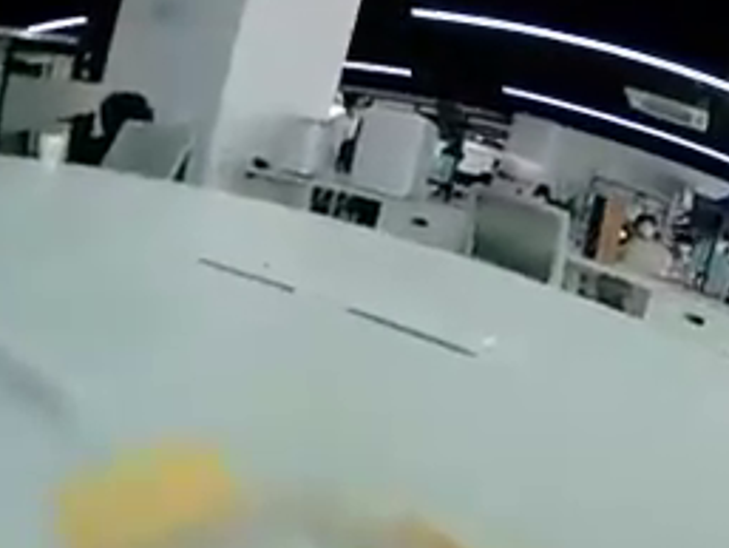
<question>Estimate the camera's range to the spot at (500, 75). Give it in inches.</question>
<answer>About 226.7 inches</answer>
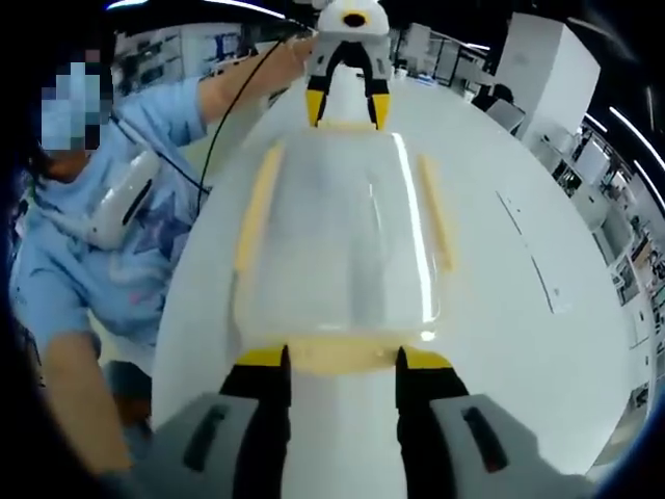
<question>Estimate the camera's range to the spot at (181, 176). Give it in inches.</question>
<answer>About 12.5 inches</answer>
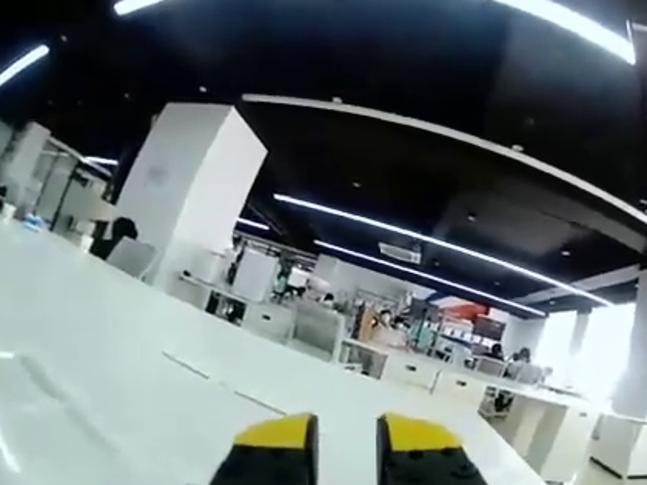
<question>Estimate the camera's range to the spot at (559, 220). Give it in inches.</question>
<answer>About 125.1 inches</answer>
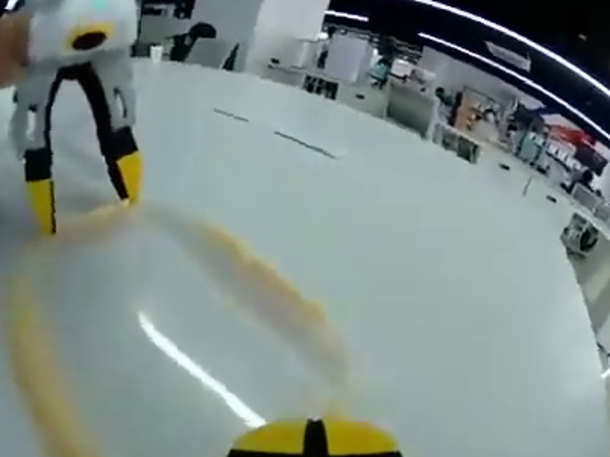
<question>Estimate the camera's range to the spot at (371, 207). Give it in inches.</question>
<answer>About 13.8 inches</answer>
